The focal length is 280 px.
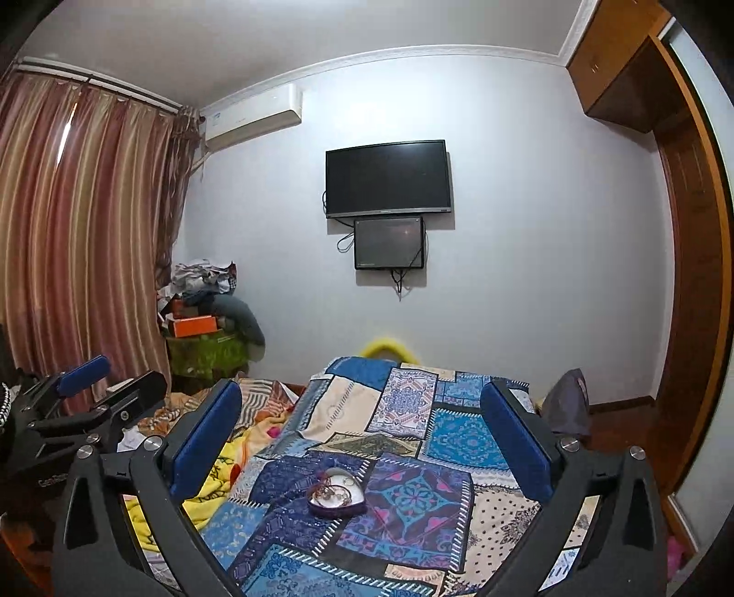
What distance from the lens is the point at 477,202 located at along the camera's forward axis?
1448mm

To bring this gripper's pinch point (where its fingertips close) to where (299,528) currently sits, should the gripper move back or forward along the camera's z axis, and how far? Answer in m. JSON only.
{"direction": "forward", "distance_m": 0.214}

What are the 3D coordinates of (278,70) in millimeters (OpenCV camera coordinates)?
(-608, -1778, 1551)

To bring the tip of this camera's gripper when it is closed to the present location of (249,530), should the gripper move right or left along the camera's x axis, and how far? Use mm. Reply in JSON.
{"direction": "left", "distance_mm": 182}

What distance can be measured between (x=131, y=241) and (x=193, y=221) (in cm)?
65.7

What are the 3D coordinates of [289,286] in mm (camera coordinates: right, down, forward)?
(-458, -113, 1852)

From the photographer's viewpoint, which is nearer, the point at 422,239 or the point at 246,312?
the point at 422,239

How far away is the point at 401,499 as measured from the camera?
40.2 centimetres

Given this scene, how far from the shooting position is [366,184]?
61.06 inches

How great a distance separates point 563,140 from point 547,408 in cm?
165.8

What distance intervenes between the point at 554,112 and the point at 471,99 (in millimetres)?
586

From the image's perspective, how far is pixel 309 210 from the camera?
1747 mm

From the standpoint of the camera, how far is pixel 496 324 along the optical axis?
1508 millimetres

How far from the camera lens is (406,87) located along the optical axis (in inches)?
57.07

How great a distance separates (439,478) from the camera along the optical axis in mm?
456

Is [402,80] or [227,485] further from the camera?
[402,80]

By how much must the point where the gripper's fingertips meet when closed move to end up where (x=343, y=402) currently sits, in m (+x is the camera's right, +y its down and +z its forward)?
(-0.047, 0.270, 0.720)

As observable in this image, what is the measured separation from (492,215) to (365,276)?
83.6cm

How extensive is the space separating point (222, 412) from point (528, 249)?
5.559 feet

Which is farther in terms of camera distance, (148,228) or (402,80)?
(148,228)

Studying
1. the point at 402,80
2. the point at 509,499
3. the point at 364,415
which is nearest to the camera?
the point at 509,499

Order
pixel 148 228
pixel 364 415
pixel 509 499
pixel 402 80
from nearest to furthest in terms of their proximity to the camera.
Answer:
pixel 509 499 < pixel 364 415 < pixel 402 80 < pixel 148 228

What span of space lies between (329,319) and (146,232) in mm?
1527

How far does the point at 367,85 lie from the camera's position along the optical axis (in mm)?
1515

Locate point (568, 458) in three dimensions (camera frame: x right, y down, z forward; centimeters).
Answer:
(6.8, 5.0, 6.2)

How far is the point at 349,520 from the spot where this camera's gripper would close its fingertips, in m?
0.403

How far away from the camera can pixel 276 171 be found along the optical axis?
178.3 cm
